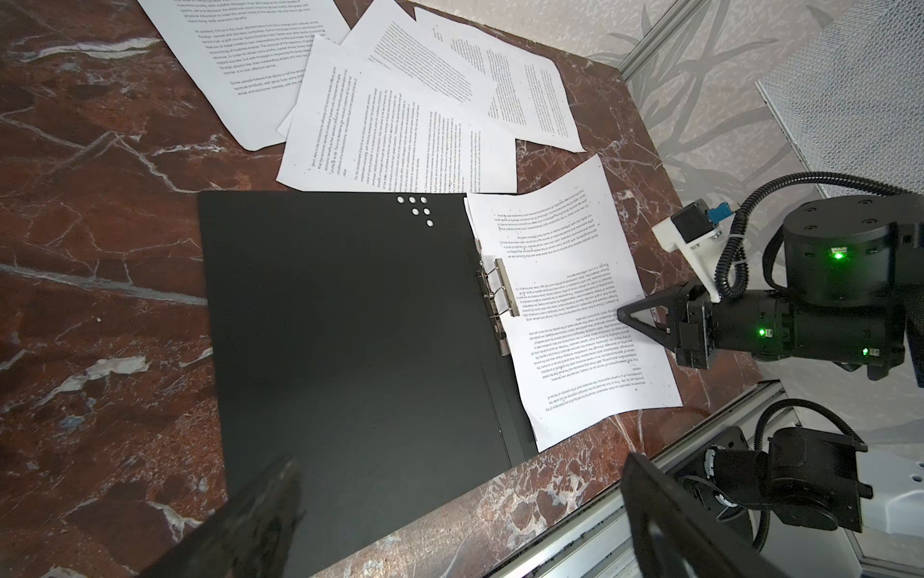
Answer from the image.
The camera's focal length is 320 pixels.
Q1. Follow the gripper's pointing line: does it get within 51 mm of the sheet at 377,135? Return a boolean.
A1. False

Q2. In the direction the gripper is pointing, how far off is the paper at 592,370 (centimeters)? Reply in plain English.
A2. The axial distance from the jaws to the paper at 592,370 is 26.9 cm.

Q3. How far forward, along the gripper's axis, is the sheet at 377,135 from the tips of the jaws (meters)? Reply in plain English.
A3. The sheet at 377,135 lies ahead of the gripper tips, along the gripper axis, by 0.371 m.

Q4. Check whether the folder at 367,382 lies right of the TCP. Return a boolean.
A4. False

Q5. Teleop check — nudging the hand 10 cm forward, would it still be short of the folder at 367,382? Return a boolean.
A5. True

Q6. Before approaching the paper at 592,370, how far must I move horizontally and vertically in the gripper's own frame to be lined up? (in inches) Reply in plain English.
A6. The sideways and vertical offset from the gripper's axis to the paper at 592,370 is 6.9 in right and 7.5 in down.

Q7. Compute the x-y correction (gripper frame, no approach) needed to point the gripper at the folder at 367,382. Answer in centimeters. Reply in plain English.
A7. The in-plane displacement from the gripper axis to the folder at 367,382 amounts to 8.4 cm left and 12.0 cm down.

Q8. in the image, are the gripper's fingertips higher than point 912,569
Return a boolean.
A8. True.

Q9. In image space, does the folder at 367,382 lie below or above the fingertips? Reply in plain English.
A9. The folder at 367,382 appears above the fingertips in the 2D image.

